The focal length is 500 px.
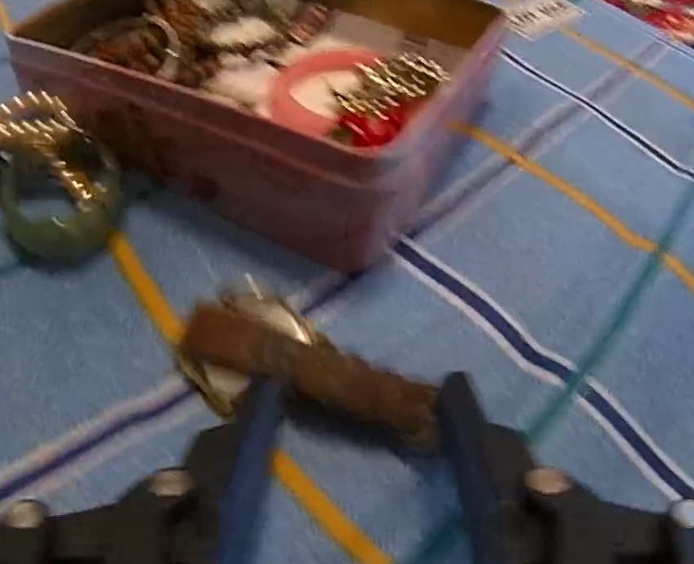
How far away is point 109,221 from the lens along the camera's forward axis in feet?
0.534

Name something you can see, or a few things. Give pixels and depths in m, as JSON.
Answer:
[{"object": "brown-strapped watch", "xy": [317, 366], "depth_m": 0.126}, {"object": "blue cloth", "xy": [652, 276], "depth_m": 0.166}]

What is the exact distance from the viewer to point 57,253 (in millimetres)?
153

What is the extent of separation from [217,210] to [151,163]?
3.3 centimetres

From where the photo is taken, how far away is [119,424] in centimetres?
12.3

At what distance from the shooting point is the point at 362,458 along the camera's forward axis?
12.5 cm

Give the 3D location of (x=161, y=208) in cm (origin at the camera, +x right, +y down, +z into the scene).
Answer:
(-6.8, -2.6, 17.3)

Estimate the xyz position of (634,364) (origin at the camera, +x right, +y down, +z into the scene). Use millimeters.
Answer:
(94, 28, 143)

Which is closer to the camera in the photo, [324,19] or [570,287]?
[570,287]

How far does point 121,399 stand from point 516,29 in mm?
303

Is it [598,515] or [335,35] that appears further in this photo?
[335,35]

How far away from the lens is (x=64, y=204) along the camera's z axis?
0.558ft

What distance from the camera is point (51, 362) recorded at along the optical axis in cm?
13.0

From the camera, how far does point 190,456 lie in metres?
0.091

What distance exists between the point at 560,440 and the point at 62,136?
0.671 ft

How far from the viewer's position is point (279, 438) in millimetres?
127

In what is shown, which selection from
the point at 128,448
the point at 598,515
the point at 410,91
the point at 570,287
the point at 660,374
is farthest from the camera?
the point at 410,91

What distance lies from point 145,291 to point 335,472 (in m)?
0.082
